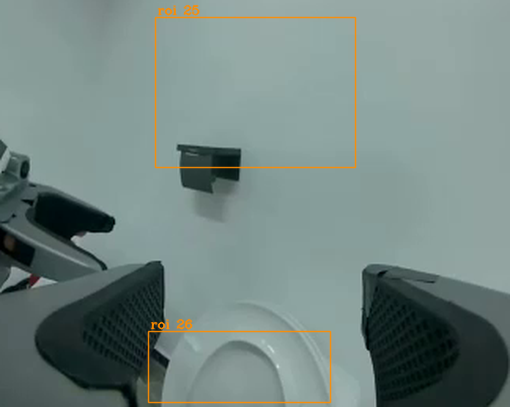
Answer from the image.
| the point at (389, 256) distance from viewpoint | 525 mm |
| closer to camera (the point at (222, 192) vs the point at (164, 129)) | the point at (222, 192) |
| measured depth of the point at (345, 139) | 536 mm |
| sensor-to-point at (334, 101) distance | 533 mm |
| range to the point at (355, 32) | 469 mm |
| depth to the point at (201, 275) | 865 mm |
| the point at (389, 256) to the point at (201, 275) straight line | 628 mm |
